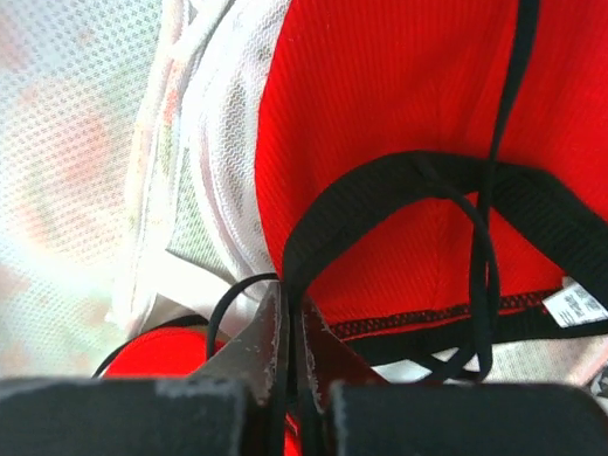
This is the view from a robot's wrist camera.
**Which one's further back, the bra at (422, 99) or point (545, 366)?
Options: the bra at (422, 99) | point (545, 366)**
point (545, 366)

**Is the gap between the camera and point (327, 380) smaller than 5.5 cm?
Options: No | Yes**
No

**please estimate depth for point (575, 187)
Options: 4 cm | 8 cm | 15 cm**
15 cm

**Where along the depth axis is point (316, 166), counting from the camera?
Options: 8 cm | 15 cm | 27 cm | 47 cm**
15 cm

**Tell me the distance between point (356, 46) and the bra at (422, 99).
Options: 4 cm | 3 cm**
3 cm

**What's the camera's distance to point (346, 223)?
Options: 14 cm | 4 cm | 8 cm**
14 cm

